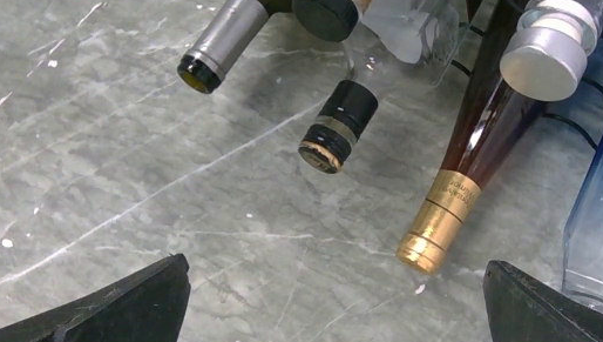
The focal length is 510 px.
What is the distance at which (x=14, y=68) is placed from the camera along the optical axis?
0.42 metres

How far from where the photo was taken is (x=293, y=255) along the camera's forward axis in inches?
13.86

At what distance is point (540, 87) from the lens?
0.21m

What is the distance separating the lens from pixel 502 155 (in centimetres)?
31.5

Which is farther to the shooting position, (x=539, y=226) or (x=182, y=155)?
(x=182, y=155)

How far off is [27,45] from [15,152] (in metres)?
0.09

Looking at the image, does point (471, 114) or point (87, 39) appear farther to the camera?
point (87, 39)

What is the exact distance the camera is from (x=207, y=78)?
34.0cm

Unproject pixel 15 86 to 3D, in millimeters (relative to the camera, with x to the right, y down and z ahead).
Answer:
(-219, -64, 420)

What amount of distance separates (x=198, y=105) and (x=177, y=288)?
0.890 feet

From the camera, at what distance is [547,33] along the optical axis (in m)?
0.20

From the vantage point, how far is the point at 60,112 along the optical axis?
408 millimetres

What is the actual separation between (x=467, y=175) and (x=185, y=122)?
21.0 cm

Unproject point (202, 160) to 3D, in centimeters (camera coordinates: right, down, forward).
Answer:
(-7.1, -0.7, 38.3)

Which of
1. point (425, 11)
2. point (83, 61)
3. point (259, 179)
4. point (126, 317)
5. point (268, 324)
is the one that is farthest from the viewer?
point (83, 61)

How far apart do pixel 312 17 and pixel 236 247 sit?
0.603 feet

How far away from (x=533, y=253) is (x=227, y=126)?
0.784 ft

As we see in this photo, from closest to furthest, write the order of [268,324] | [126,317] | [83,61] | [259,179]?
[126,317], [268,324], [259,179], [83,61]

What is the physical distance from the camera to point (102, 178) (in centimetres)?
38.6

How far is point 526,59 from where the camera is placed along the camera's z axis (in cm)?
20.2

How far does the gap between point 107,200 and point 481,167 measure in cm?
26.2

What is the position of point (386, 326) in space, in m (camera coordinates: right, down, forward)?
(0.057, 0.103, 0.329)
